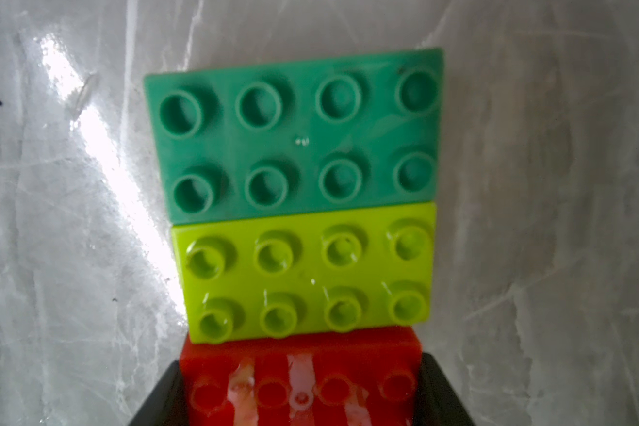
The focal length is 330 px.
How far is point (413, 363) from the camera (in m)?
0.082
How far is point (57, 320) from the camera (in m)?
0.128
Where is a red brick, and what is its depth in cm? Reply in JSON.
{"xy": [301, 408], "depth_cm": 8.6}
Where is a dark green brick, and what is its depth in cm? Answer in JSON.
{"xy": [293, 133], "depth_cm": 6.9}
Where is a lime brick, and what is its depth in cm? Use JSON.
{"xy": [308, 268], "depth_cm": 7.7}
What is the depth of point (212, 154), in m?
0.070
